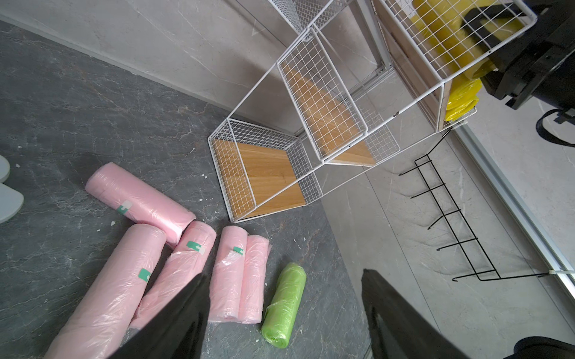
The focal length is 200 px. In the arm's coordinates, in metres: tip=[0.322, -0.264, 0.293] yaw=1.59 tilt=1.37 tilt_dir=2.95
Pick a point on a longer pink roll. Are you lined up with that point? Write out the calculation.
Longer pink roll: at (90, 335)
Going straight down, the gripper lands at: (113, 349)
Gap right in the image ~ -0.033 m
Gap up in the image ~ 0.003 m
Image right, in the arm's axes = (cos(yaw), sin(yaw)) = (cos(1.59), sin(1.59)) = (-0.019, 1.000)
Image up, in the arm's axes = (-sin(yaw), cos(yaw)) = (-1.000, -0.019)
Move = gap right * image right + gap up * image up = -0.033 * (-0.019, 1.000) + 0.003 * (-1.000, -0.019) = (-0.002, -0.033) m
New position = tip + move = (0.322, -0.264) + (-0.002, -0.033) = (0.320, -0.297) m
Length of the move = sqrt((-0.002)**2 + (-0.033)**2) = 0.033 m
Lined up (within 0.02 m)? 0.033 >= 0.02, so no
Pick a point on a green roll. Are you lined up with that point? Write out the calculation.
Green roll: at (282, 309)
Going straight down, the gripper lands at: (113, 349)
Gap right in the image ~ 0.223 m
Gap up in the image ~ 0.068 m
Image right, in the arm's axes = (cos(yaw), sin(yaw)) = (cos(1.59), sin(1.59)) = (-0.019, 1.000)
Image up, in the arm's axes = (-sin(yaw), cos(yaw)) = (-1.000, -0.019)
Move = gap right * image right + gap up * image up = 0.223 * (-0.019, 1.000) + 0.068 * (-1.000, -0.019) = (-0.072, 0.222) m
New position = tip + move = (0.322, -0.264) + (-0.072, 0.222) = (0.250, -0.042) m
Length of the move = sqrt((-0.072)**2 + 0.222**2) = 0.233 m
Lined up (within 0.02 m)? 0.233 >= 0.02, so no
